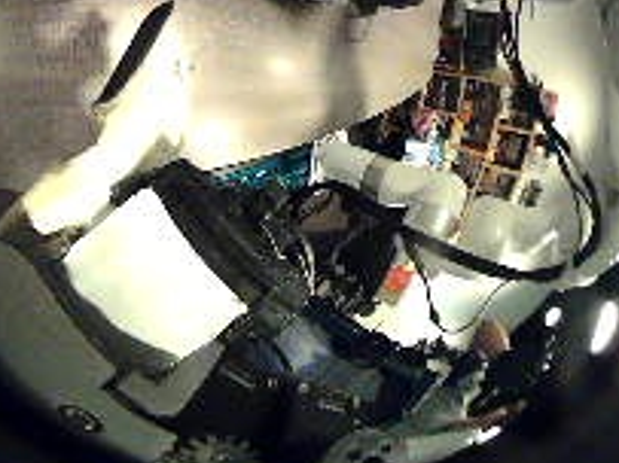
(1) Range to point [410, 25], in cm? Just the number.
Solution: 40.8
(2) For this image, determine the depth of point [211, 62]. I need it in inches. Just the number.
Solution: 6.4
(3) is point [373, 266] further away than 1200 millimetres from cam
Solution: yes
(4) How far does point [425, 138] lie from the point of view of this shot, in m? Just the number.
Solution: 1.619
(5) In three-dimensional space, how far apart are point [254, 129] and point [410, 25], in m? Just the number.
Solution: 0.527
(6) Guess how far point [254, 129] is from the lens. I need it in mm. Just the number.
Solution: 256
